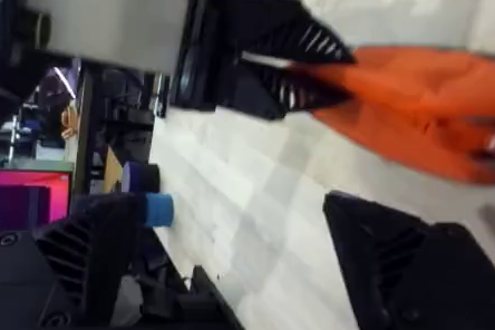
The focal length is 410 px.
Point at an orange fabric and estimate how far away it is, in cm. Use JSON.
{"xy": [436, 95], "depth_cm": 21.9}
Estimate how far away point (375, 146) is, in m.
0.31
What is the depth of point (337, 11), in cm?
42.9
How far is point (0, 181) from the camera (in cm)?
177.3
